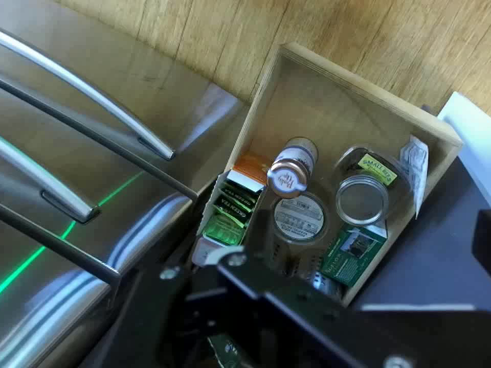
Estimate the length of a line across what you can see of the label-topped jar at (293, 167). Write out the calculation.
True size ~ 6.3 cm
Opposite edges: (276, 157), (309, 177)
Size in the image = sqrt((309 - 276)**2 + (177 - 157)**2) = 39 px
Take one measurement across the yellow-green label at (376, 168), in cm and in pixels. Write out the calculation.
True size ~ 6.6 cm
Opposite edges: (362, 158), (392, 180)
Size in the image = sqrt((392 - 362)**2 + (180 - 158)**2) = 37 px
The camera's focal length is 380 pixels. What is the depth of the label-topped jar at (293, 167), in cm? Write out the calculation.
Depth = focal length * true size / size in the image = 380 * 6.3 / 39 = 61.4 cm
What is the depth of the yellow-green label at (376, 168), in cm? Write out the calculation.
Depth = focal length * true size / size in the image = 380 * 6.6 / 37 = 67.8 cm
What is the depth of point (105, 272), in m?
0.506
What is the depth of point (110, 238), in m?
0.537
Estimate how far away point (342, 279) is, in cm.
72.8
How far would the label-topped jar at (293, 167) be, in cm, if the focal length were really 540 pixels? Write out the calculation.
Depth = focal length * true size / size in the image = 540 * 6.3 / 39 = 87.2 cm
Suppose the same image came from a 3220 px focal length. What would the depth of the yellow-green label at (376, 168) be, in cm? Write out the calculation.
Depth = focal length * true size / size in the image = 3220 * 6.6 / 37 = 574.4 cm
